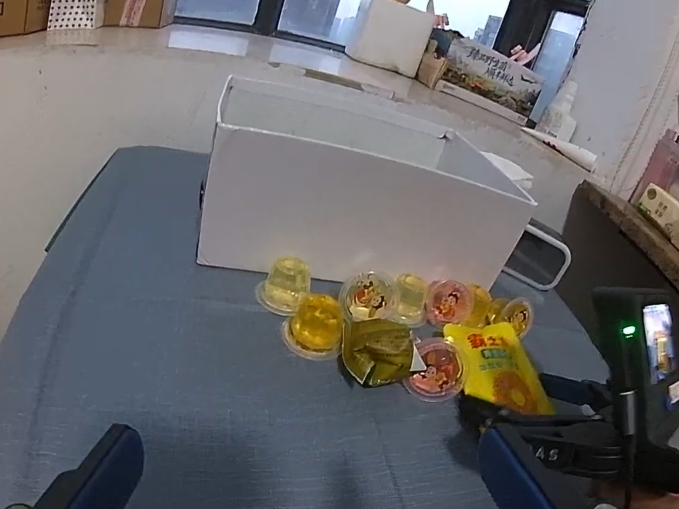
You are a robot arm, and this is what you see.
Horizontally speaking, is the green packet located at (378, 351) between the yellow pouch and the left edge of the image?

yes

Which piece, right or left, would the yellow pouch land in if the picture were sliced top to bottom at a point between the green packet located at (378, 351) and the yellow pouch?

right

